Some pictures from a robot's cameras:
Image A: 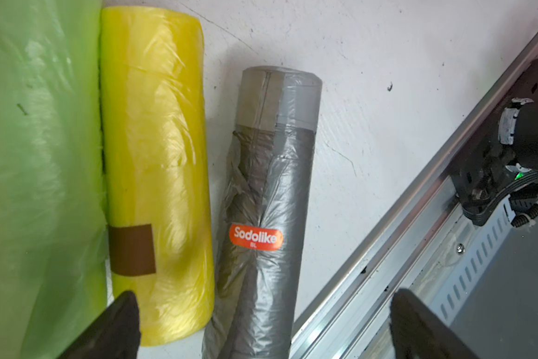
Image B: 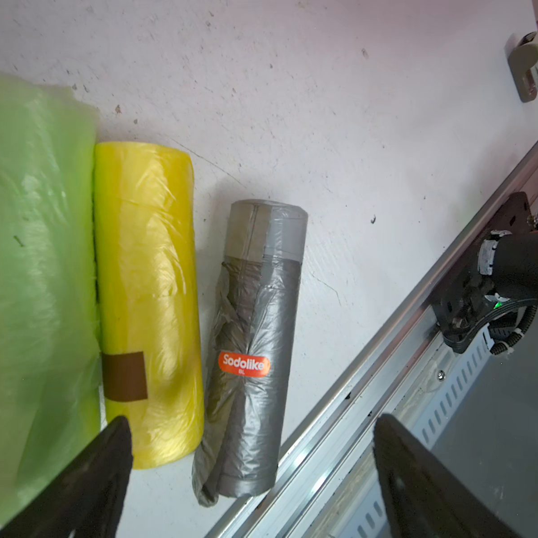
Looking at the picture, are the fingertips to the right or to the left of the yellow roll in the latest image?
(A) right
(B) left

A

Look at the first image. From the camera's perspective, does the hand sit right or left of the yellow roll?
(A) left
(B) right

B

